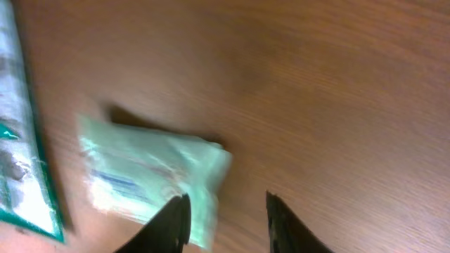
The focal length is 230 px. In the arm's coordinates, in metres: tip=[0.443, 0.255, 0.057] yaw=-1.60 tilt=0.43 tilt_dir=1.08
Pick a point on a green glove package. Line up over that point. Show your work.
Green glove package: at (150, 165)
Spot straight below the gripper: (258, 158)
Gap right in the picture ≈ -0.075 m
Gap up in the picture ≈ -0.011 m
Picture right, in the arm's axes = (cos(yaw), sin(yaw)) = (cos(-1.60), sin(-1.60)) = (-0.029, -1.000)
Picture up, in the arm's axes = (-sin(yaw), cos(yaw)) = (1.000, -0.029)
Move = gap right × picture right + gap up × picture up = -0.075 × (-0.029, -1.000) + (-0.011) × (1.000, -0.029) = (-0.009, 0.075) m
Target = tip + move = (0.443, 0.255) + (-0.009, 0.075) = (0.434, 0.330) m
Length of the move = √((-0.009)² + 0.075²) = 0.076 m
Already lined up (within 0.02 m)? 0.076 ≥ 0.02, so no
